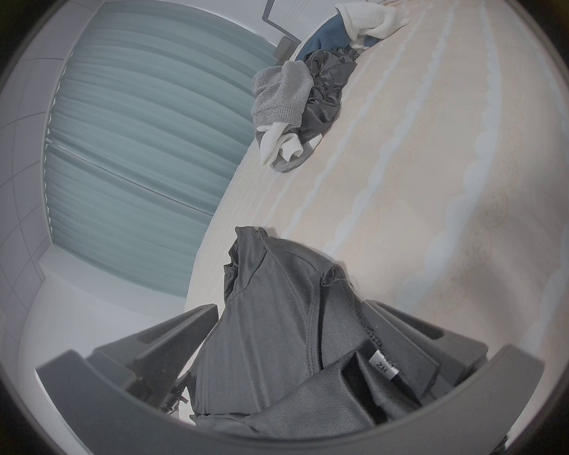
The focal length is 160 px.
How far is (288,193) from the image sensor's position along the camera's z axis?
0.843ft

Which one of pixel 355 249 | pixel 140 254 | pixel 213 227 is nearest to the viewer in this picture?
pixel 355 249

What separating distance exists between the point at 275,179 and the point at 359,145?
199 millimetres

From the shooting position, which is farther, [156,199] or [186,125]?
[156,199]

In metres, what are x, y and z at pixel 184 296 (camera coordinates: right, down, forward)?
(-1.631, 1.128, 2.191)

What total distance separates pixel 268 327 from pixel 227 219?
0.542 m

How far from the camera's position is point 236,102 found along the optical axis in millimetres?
1084

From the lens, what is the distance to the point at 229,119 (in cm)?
114.6

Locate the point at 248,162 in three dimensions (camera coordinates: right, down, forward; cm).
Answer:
(-18.9, -33.7, 77.5)

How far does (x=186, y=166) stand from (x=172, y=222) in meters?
0.649

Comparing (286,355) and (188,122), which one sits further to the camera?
(188,122)

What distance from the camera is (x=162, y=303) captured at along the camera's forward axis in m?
1.879

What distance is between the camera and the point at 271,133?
228mm

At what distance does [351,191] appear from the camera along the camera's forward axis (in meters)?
0.147

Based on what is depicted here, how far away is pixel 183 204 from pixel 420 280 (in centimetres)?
177.7

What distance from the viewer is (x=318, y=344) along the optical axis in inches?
4.37

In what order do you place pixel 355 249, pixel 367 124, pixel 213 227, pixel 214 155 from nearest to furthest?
pixel 355 249, pixel 367 124, pixel 213 227, pixel 214 155

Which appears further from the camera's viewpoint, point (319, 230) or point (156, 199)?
point (156, 199)

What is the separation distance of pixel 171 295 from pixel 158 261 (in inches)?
29.58

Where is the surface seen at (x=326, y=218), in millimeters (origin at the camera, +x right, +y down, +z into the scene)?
(45, -9, 164)

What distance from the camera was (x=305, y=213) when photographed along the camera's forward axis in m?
0.198

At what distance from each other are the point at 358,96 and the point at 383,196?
0.192m

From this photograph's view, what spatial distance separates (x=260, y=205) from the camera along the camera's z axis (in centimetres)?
34.7
